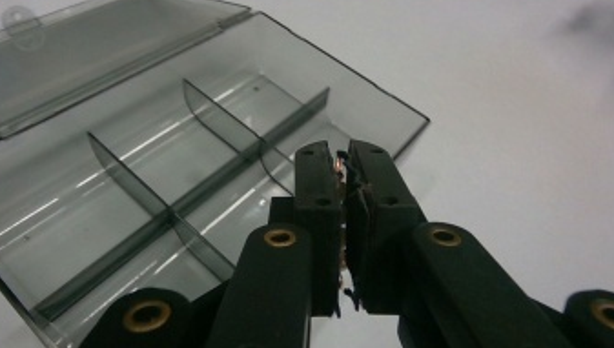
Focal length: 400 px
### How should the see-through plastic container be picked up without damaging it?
Gently, by its outer edges

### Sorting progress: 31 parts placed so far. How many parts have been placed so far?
So far, 31 parts have been placed.

### Give me the depth of the spot at (x=144, y=221). No need to be exact. Say it as you would aloud.
one hundred ninety millimetres

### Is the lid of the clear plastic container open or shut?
Open

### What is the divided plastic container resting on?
A pale, plain surface

### I'm trying to figure out if the spot at (x=531, y=168) or the open compartment box at (x=161, y=170) is closer to the camera. Which?
the open compartment box at (x=161, y=170)

